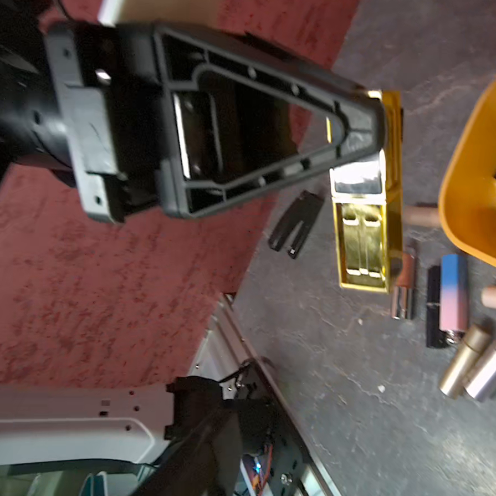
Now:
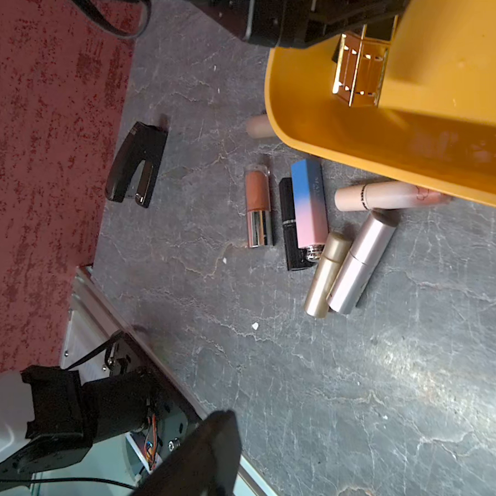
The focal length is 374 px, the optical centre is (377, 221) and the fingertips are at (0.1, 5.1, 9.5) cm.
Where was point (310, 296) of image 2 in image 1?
[445, 376]
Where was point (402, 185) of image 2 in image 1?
out of view
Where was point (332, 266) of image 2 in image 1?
[471, 354]
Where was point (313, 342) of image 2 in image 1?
[438, 419]
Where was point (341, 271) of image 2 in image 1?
[480, 361]
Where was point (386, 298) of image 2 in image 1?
out of view
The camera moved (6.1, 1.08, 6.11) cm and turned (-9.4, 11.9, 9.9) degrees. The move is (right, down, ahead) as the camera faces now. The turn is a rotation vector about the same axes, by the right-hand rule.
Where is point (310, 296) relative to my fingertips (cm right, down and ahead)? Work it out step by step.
Same point in image 1: (445, 376)
Lens distortion: small
Without the rotation = (445, 376) rotated by (9.4, -11.9, -9.9) degrees = (384, 299)
Disparity in x = 384 - 310 = 74 px
Pixels from centre = 384 - 377 = 7 px
Depth = (focal length · move right - pixels from centre · move ahead) / disparity = (374 · 6.1 - 7 · 6.11) / 74 = (2281.4 - 42.77) / 74 = 2238.63 / 74 = 30.3 cm
Right of the camera ≈ -5.5 cm
Down from the camera ≈ 5.7 cm
Offset = (right, down, depth) - fingertips = (-5.5, 5.7, 30.3) - (0.1, 5.1, 9.5) = (-5.6, 0.6, 20.8) cm
If I closed now, would that point be between the fingertips? no
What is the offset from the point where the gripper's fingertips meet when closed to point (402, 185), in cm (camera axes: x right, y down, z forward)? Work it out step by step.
Same point in image 1: out of view, so can't triangulate
Estimated depth ≈ 26.3 cm
Right of the camera ≈ 1.7 cm
Down from the camera ≈ -2.3 cm
Offset = (right, down, depth) - fingertips = (1.7, -2.3, 26.3) - (0.1, 5.1, 9.5) = (1.6, -7.4, 16.8) cm
If I closed now, would that point be between the fingertips? no
